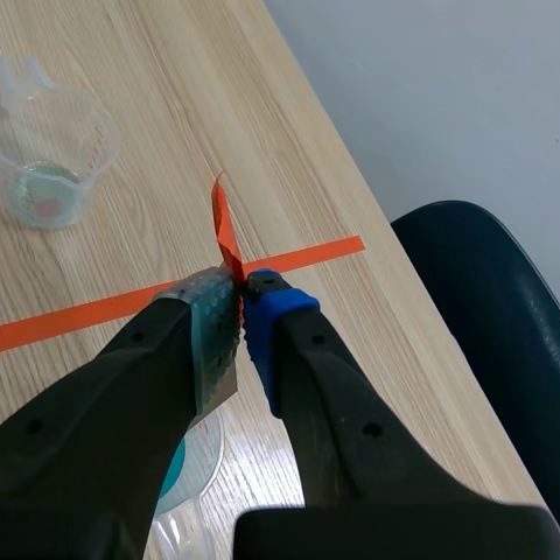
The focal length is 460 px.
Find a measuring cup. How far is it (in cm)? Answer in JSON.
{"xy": [51, 140], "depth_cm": 41.9}
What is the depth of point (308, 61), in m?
0.939
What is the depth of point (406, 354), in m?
0.512
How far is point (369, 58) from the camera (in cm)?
91.7
